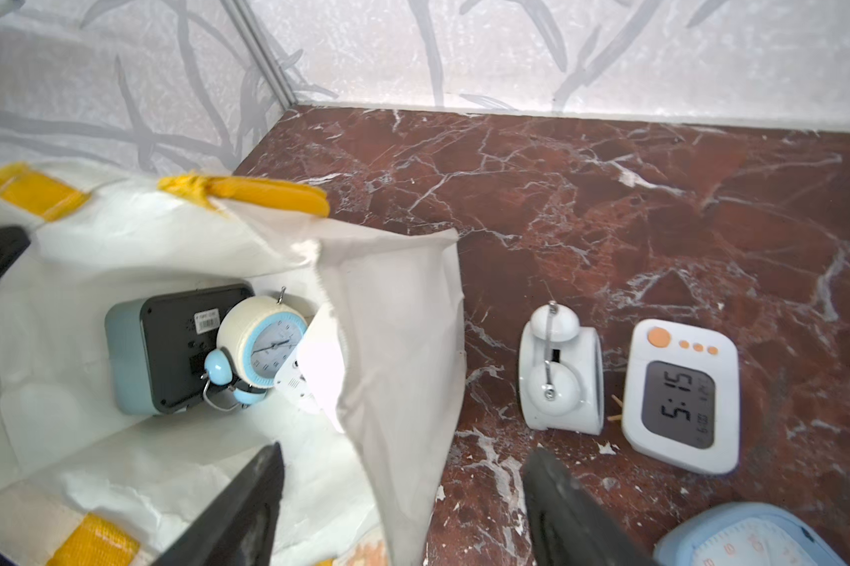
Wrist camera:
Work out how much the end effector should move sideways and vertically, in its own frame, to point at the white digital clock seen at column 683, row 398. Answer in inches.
In the end effector's frame, pointing the fingers straight at the white digital clock seen at column 683, row 398 calls for a shift of 8.3 inches right and 4.1 inches down.
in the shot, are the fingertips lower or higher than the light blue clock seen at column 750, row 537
In the shot, the fingertips appear higher than the light blue clock seen at column 750, row 537.
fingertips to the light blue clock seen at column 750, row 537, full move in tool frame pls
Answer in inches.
The hand-frame displacement from the fingertips to the light blue clock seen at column 750, row 537 is 8.5 inches right, 5.7 inches down and 2.2 inches forward.
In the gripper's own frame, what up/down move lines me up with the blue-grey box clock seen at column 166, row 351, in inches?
For the arm to point straight at the blue-grey box clock seen at column 166, row 351, its up/down shift in the gripper frame is 4.1 inches down.
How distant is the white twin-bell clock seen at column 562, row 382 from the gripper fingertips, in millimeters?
About 169 millimeters from the white twin-bell clock seen at column 562, row 382.
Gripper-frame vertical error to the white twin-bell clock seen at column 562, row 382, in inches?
The TCP, moving up or down in the tool frame to center on the white twin-bell clock seen at column 562, row 382, needs to go 3.0 inches down.
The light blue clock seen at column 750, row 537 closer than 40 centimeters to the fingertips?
yes
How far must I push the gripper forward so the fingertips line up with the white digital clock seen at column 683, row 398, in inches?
About 4.8 inches, forward only.
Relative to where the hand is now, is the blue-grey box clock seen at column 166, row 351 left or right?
Left, as far as I can tell.
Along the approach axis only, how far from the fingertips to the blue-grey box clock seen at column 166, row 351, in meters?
About 0.171 meters, forward only.
